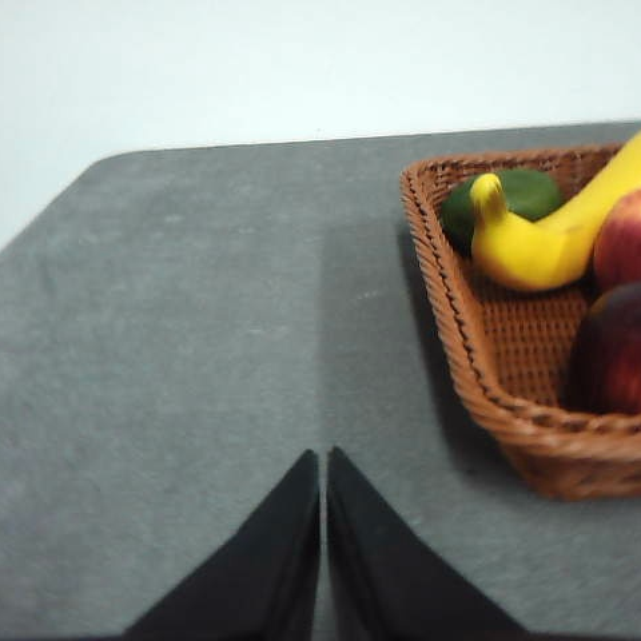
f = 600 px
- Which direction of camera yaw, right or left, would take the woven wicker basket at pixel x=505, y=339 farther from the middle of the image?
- left
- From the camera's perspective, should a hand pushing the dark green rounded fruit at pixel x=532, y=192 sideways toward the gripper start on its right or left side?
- right
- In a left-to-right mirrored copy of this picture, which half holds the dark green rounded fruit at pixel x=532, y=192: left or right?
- left
